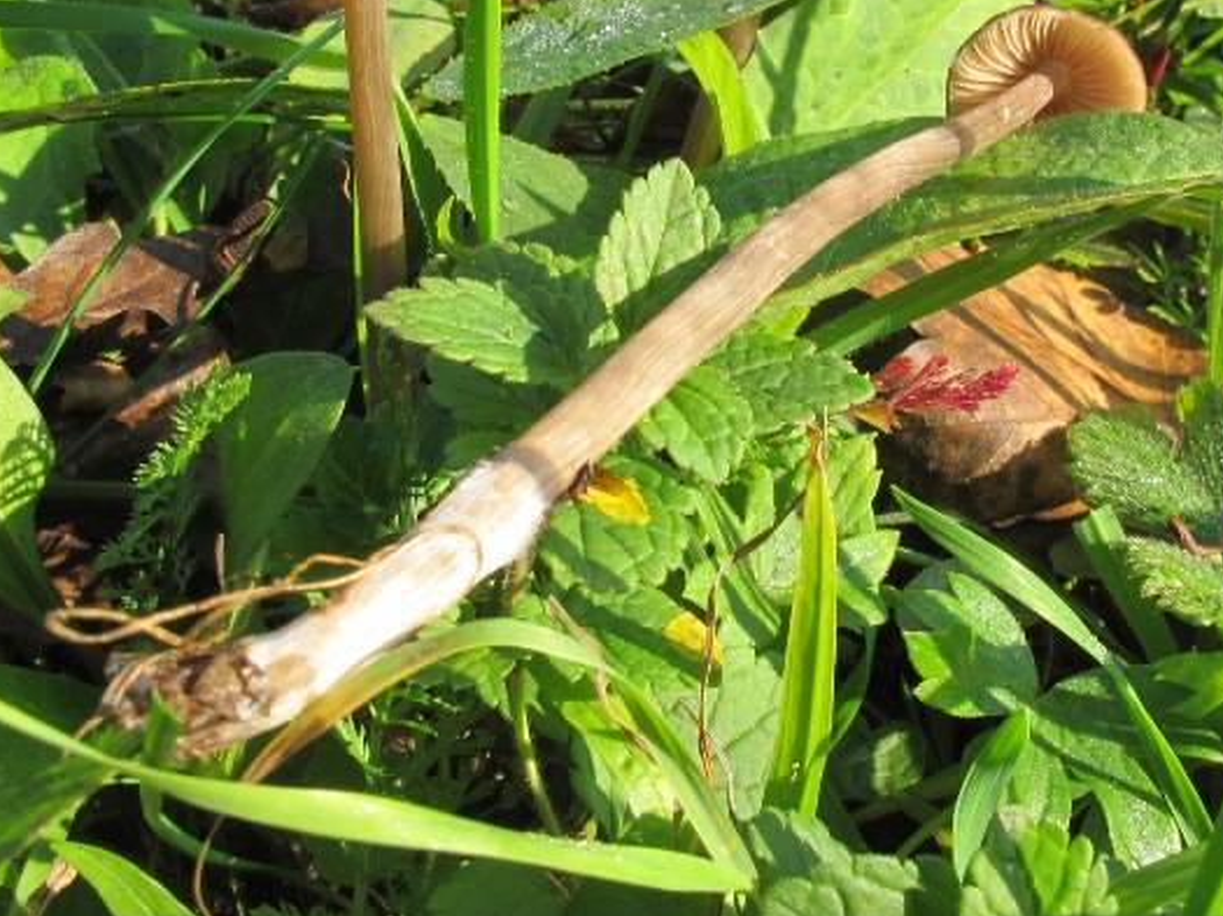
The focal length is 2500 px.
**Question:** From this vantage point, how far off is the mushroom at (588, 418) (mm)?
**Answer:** 180 mm

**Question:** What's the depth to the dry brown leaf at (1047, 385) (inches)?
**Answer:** 9.2 in

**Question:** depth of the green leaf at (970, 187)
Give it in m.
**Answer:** 0.220 m

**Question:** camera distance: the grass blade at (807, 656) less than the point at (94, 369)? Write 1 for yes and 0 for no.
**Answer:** 1

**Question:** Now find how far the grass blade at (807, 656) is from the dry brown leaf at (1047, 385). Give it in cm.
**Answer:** 5.8 cm

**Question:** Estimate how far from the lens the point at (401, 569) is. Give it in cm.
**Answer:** 16.4 cm

